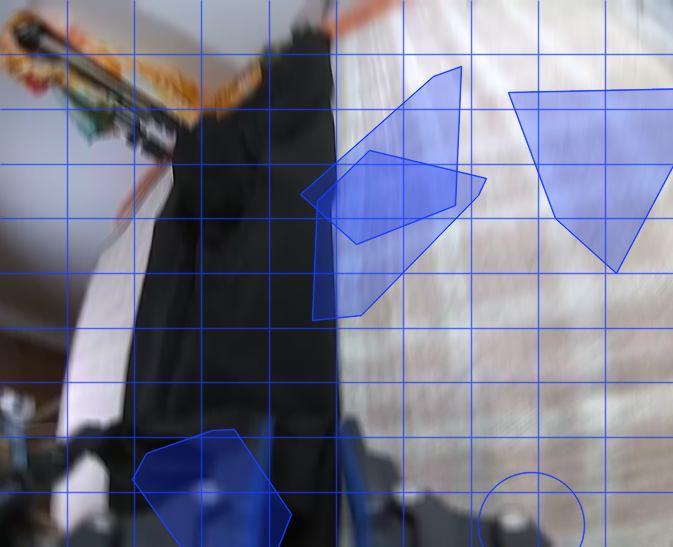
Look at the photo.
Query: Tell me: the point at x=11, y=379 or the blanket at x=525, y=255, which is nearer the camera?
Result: the blanket at x=525, y=255
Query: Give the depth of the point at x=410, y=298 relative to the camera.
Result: about 13.4 cm
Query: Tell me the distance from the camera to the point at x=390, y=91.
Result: about 20.1 cm
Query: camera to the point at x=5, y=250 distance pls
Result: about 71.3 cm
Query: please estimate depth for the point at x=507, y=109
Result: about 14.5 cm
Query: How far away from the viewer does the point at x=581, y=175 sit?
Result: about 11.2 cm
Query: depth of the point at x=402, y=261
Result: about 14.4 cm
